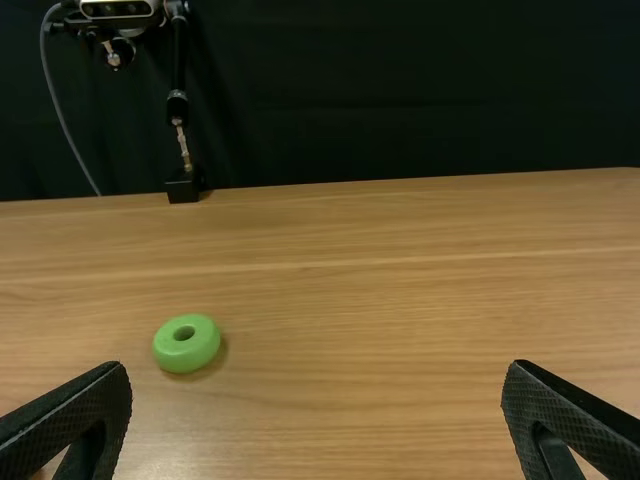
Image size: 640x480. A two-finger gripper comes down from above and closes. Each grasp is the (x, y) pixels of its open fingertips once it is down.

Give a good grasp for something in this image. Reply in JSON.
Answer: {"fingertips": [[142, 366], [232, 332]]}

